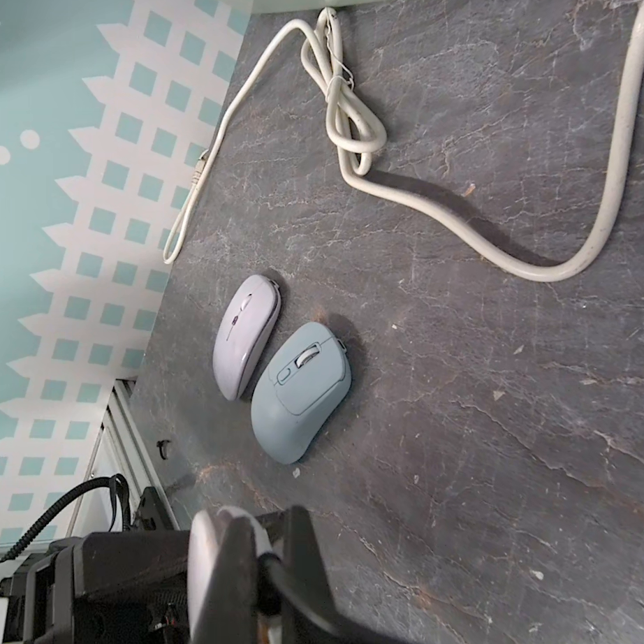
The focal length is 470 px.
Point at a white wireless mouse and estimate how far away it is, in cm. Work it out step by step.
Location: (252, 311)
Endpoints: (218, 386), (267, 278)
Size in the image = √((267 − 218)² + (386 − 278)²) = 119 px
True size ≈ 10.6 cm
Distance = focal length × true size / size in the image = 470 × 10.6 / 119 = 41.9 cm
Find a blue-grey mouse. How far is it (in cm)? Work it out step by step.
Location: (303, 386)
Endpoints: (260, 444), (336, 337)
Size in the image = √((336 − 260)² + (444 − 337)²) = 131 px
True size ≈ 9.5 cm
Distance = focal length × true size / size in the image = 470 × 9.5 / 131 = 34.1 cm
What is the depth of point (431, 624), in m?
0.249
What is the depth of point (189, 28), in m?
0.613
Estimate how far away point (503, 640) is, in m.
0.221
